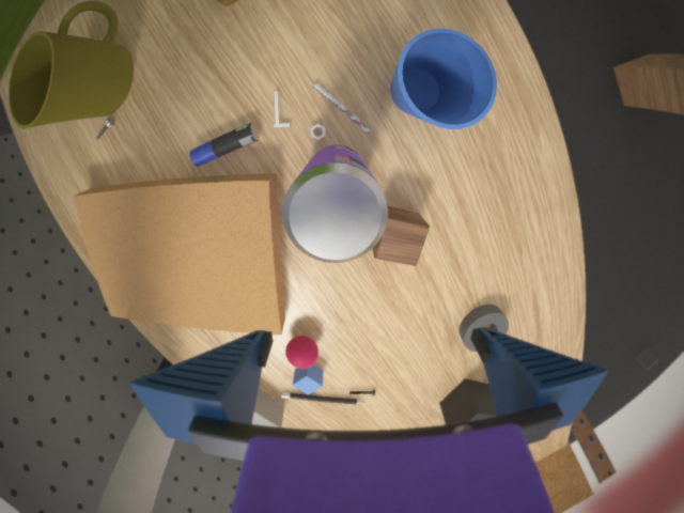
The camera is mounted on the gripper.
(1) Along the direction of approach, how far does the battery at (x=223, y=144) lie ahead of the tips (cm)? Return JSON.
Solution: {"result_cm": 16.5}
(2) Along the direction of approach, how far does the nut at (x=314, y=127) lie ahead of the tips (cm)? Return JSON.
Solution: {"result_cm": 17.8}
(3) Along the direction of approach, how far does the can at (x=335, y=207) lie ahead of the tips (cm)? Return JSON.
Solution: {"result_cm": 5.3}
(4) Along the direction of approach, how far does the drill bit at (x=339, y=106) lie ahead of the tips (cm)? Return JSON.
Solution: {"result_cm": 18.0}
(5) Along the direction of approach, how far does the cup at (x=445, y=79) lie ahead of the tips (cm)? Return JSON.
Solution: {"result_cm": 16.6}
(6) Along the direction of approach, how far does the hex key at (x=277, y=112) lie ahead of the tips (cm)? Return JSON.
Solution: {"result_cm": 17.9}
